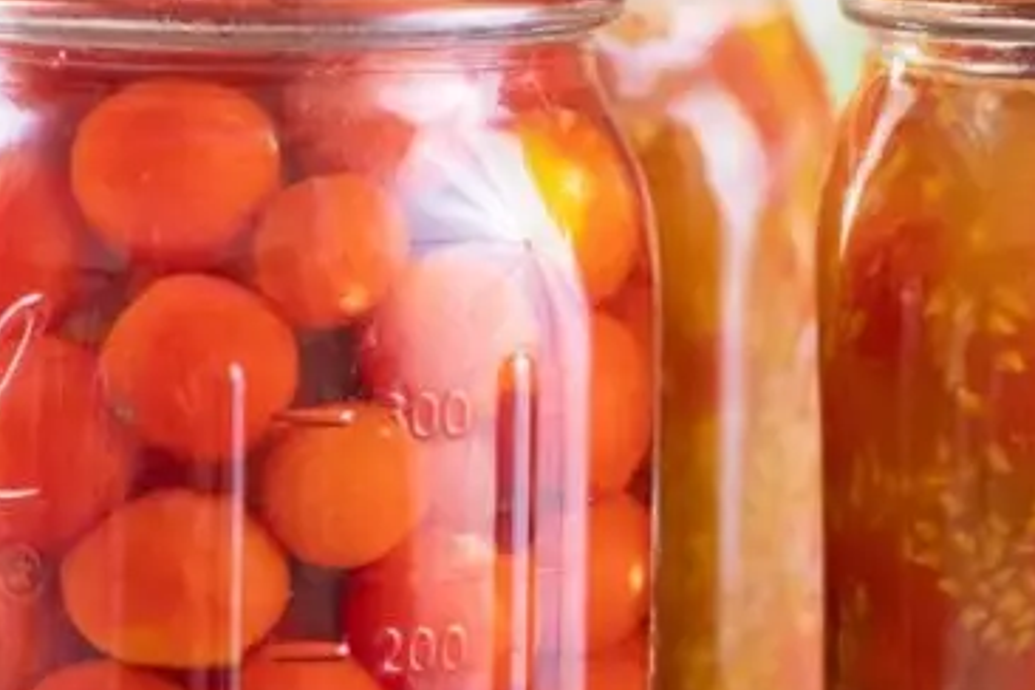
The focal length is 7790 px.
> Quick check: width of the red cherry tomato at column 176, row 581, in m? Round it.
Probably around 0.02 metres.
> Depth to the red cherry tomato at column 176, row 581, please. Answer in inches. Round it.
Looks like 30 inches.
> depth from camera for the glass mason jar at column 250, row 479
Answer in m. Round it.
Depth: 0.76 metres.
